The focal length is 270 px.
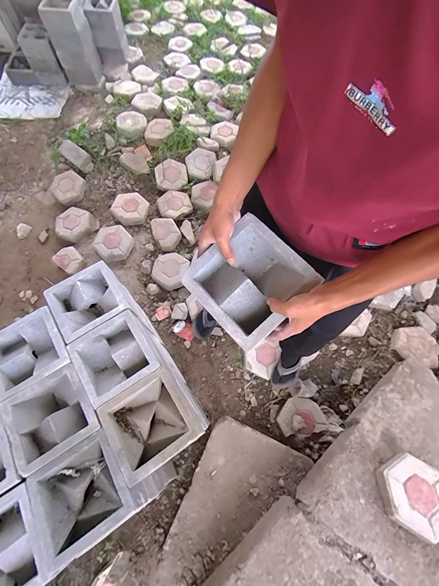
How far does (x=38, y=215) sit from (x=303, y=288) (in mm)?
1732

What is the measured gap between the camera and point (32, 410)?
2.333 ft

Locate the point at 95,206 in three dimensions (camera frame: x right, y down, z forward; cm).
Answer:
(-76.5, -53.4, 163.5)

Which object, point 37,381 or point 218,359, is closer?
point 37,381

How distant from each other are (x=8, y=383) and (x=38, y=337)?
0.136 metres

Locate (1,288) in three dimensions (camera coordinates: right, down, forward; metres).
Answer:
(-1.191, -0.024, 1.451)

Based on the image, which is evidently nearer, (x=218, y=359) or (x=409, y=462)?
(x=409, y=462)

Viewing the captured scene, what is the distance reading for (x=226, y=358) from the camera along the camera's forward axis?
1327 mm

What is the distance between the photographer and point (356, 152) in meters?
0.227

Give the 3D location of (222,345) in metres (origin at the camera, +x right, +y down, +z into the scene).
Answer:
(0.017, 0.268, 1.352)

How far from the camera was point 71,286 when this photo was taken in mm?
836

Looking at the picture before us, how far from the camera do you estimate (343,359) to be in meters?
1.303

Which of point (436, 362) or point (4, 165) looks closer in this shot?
point (436, 362)

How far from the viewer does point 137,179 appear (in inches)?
65.88

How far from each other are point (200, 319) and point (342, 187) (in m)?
1.091

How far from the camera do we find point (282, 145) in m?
0.423

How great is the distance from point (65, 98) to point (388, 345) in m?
2.664

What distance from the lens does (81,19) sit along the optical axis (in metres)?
1.766

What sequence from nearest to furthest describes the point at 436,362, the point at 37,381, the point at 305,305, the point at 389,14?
the point at 389,14
the point at 305,305
the point at 37,381
the point at 436,362

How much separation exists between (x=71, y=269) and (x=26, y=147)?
925 millimetres

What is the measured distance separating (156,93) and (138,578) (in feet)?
8.807

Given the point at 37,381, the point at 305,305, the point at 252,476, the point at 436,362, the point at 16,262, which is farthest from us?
the point at 16,262

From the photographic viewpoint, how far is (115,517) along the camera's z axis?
1.929 ft
